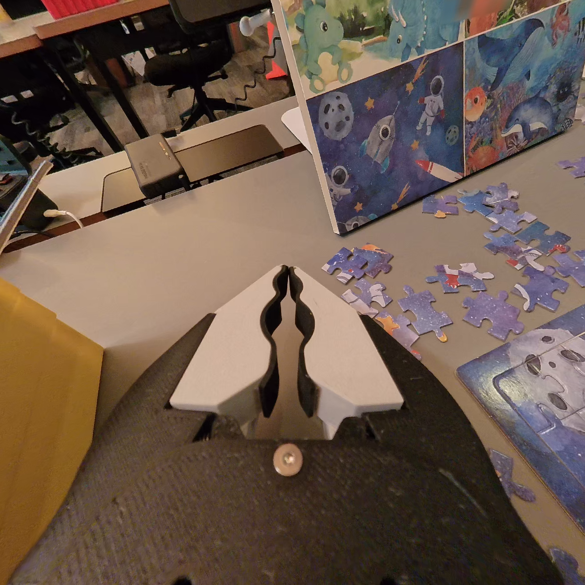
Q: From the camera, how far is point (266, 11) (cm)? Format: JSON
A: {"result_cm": 17.9}
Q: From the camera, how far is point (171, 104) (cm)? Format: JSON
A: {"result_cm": 237.7}
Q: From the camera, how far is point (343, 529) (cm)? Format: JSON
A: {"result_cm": 4.1}
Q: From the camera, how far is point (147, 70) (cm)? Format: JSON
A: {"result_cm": 148.9}
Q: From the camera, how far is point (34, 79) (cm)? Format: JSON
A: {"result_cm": 113.8}
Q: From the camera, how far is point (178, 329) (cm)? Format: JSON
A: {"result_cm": 20.8}
